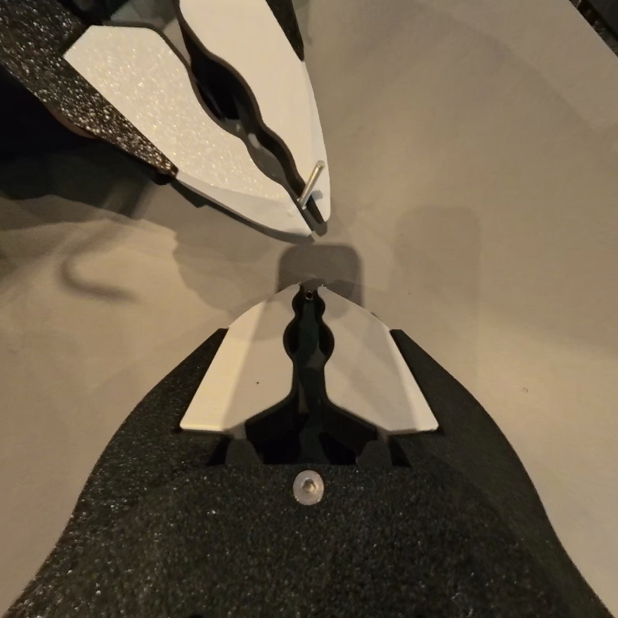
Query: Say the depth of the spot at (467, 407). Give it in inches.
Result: about 2.7in
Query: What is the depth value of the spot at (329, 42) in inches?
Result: about 7.8in
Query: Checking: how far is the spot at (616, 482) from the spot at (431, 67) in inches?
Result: about 11.4in
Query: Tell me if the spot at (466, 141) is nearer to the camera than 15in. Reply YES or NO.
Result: YES
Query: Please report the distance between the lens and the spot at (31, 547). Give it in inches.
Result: about 4.3in
